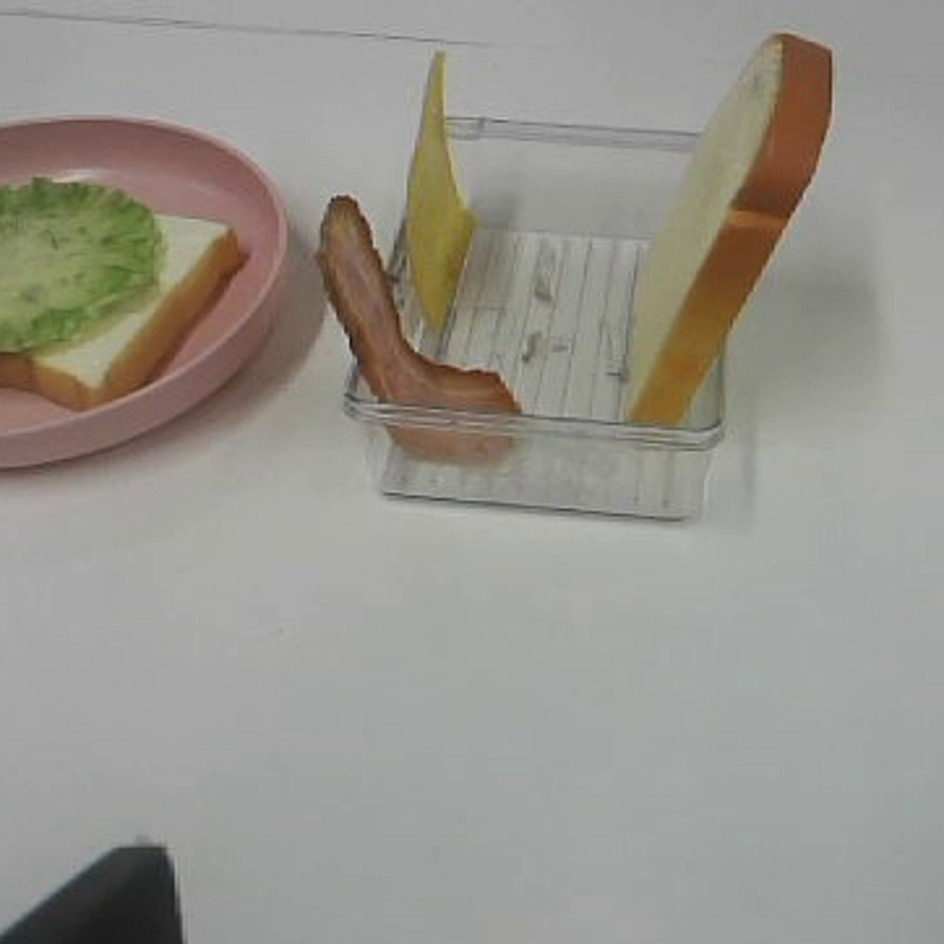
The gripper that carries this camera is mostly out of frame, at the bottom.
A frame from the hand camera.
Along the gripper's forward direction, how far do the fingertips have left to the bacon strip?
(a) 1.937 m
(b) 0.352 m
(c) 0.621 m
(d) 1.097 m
b
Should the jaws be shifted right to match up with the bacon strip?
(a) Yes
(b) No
b
